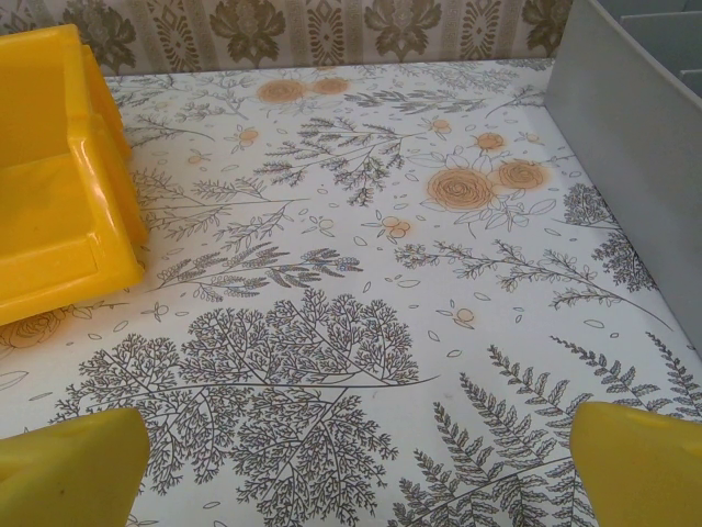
Q1. Estimate how far from the lens the spot at pixel (615, 471) is. (Unit: metres) Number only.
A1. 0.080

Q2. In the actual world, the yellow bin at (55, 177) is how far from the spot at pixel (542, 243), in metres? Number only.
A2. 0.306

Q3. Which of the spot at pixel (542, 243) or the spot at pixel (319, 186) is the shorter distance from the camera?
A3. spot at pixel (542, 243)

